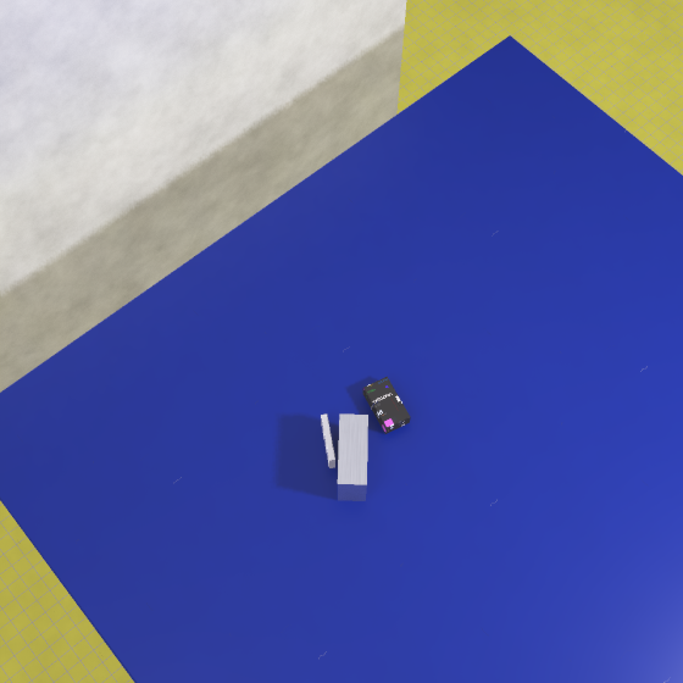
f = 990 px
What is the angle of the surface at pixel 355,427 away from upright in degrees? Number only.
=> 90
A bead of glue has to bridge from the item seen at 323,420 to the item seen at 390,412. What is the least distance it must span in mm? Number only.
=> 49
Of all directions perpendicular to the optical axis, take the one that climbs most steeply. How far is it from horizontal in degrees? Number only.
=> 26
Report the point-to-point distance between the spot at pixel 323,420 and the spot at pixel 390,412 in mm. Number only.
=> 71
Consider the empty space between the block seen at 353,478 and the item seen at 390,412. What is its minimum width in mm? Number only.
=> 17
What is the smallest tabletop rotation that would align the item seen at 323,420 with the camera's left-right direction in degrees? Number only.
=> 80
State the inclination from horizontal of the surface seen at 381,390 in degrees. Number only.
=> 0
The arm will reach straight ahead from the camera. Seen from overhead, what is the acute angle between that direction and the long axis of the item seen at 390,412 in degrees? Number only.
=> 27
